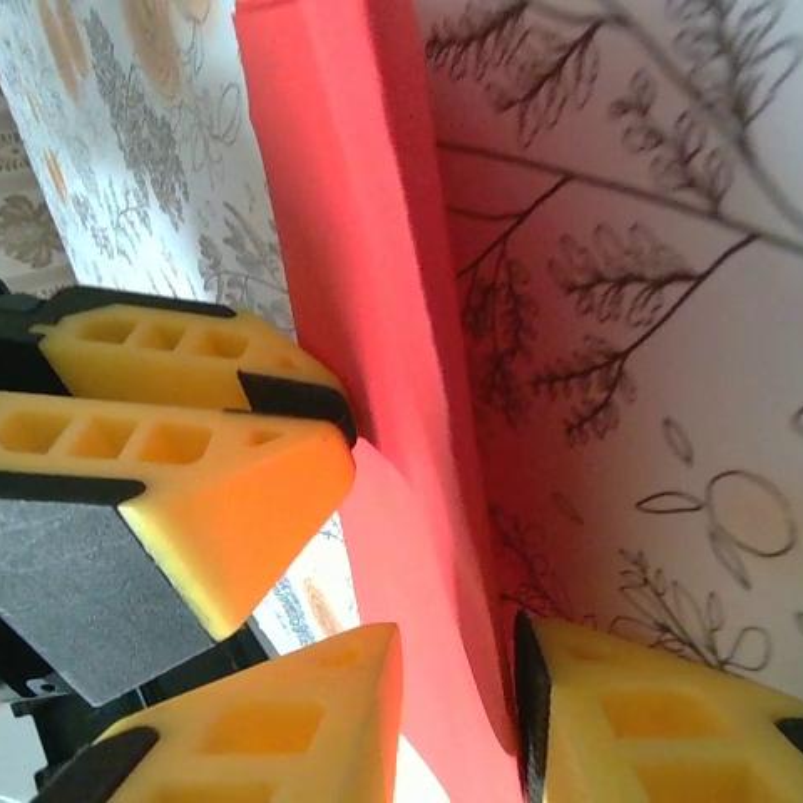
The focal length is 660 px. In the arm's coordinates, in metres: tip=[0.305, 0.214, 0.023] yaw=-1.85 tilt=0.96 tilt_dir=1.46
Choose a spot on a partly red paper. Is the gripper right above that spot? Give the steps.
Partly red paper: at (340, 112)
Where the gripper would land: (476, 641)
Error right in the image: about -0.038 m
Error up in the image: about 0.066 m
Image right, in the arm's axes = (cos(yaw), sin(yaw)) = (cos(-1.85), sin(-1.85)) = (-0.276, -0.961)
Image up, in the arm's axes = (-sin(yaw), cos(yaw)) = (0.961, -0.276)
Move = error right * image right + error up * image up = -0.038 * (-0.276, -0.961) + 0.066 * (0.961, -0.276) = (0.074, 0.018) m
New position = tip + move = (0.305, 0.214) + (0.074, 0.018) = (0.379, 0.232) m
Distance to move = sqrt(0.074^2 + 0.018^2) = 0.076 m
Lined up (within 0.02 m)? 0.076 >= 0.02, so no
